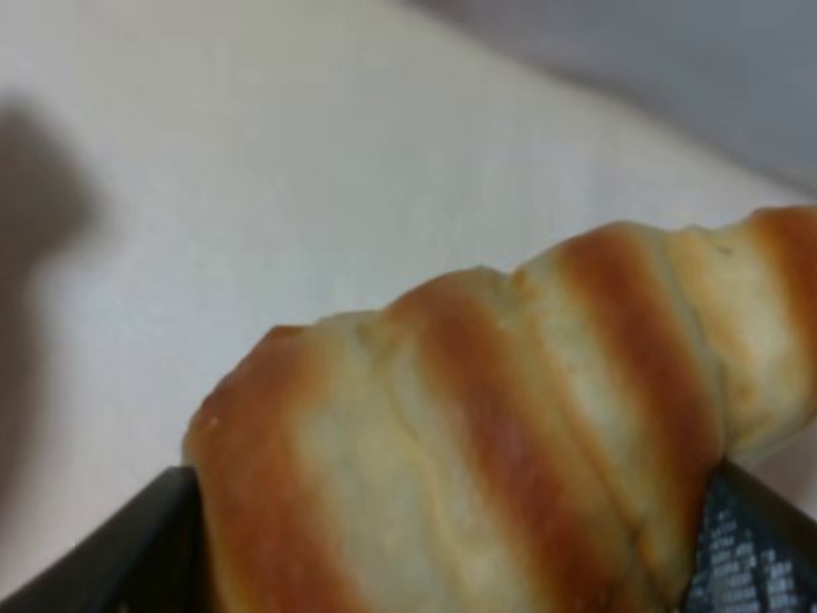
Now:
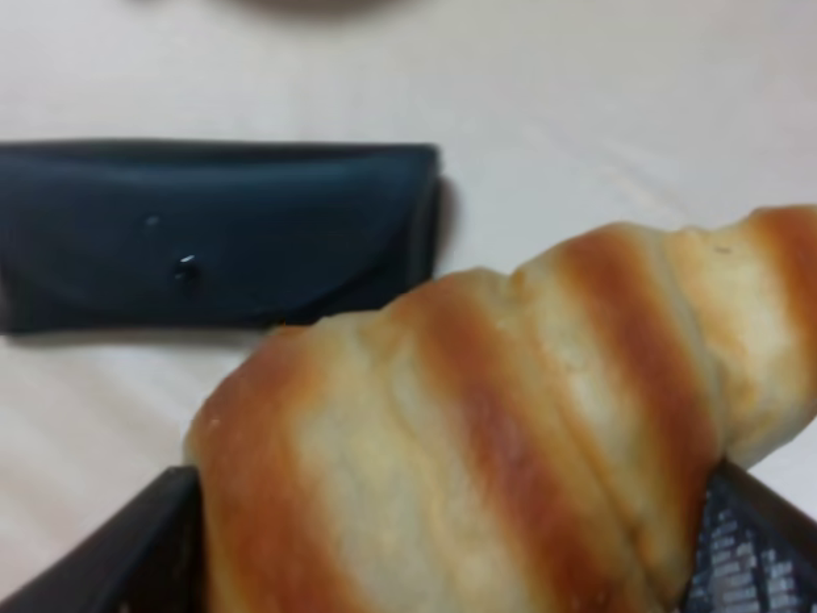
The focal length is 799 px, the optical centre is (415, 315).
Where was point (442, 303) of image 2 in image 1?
moved
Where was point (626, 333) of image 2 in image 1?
moved
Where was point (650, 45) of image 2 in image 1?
out of view
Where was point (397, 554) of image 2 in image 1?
moved
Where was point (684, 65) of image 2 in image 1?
out of view
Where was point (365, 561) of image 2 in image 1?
moved
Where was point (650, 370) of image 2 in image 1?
moved
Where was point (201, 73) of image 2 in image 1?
out of view
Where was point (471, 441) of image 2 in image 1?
moved
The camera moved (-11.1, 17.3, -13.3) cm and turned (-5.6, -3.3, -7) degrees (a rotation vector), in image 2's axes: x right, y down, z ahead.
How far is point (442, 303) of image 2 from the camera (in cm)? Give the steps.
In image 1: it moved, so can't triangulate
Depth ≈ 10.4 cm
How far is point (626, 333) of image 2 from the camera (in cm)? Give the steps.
In image 1: it moved, so can't triangulate
Depth ≈ 9.9 cm
